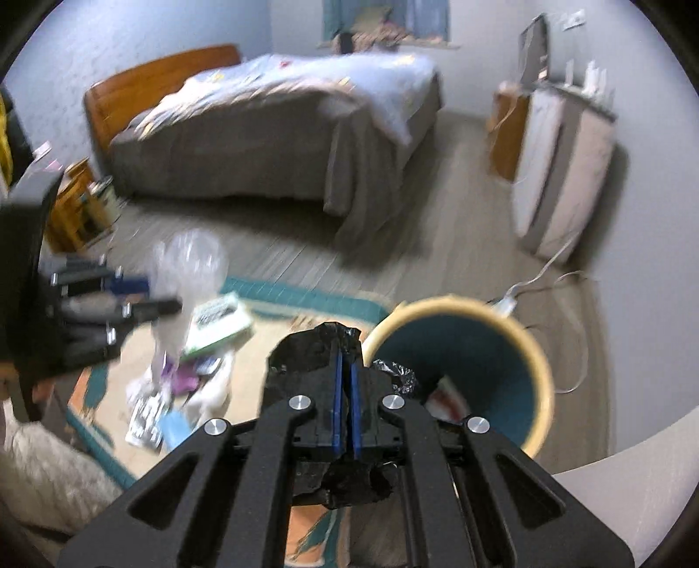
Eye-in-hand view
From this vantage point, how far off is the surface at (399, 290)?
73.4cm.
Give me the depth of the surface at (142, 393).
29.7cm.
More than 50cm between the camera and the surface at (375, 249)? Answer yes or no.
Yes.
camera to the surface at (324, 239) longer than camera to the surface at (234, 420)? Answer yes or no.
Yes.
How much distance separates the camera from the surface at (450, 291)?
72.2cm.
